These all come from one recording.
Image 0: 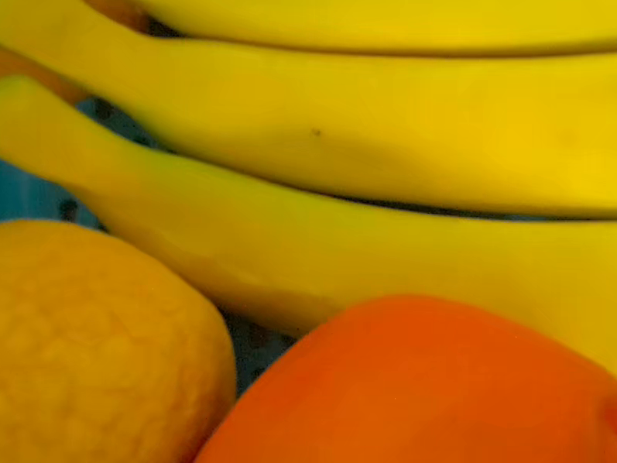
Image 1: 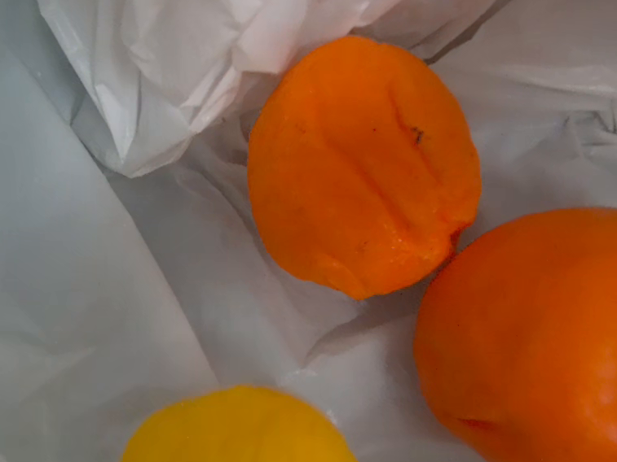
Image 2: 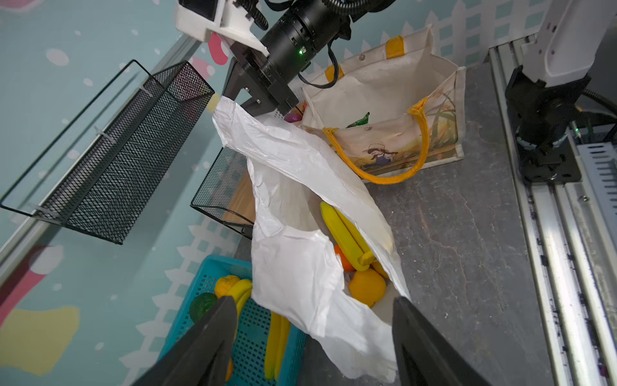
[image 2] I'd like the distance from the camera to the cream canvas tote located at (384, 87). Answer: 21 in
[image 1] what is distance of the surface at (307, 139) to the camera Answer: 6 in
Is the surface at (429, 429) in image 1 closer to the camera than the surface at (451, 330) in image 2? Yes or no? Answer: yes
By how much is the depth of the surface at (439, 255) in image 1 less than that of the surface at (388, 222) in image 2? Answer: 13 in
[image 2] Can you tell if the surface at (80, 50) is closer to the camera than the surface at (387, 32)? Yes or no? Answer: yes
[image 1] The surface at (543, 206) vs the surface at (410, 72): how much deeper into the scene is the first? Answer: 2 in
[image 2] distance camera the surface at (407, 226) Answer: 18 in
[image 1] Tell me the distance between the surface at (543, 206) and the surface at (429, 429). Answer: 3 in
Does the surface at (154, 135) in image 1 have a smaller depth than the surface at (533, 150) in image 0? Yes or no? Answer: no
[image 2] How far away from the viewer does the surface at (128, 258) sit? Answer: 20 in
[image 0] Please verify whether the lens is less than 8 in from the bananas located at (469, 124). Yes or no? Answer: yes
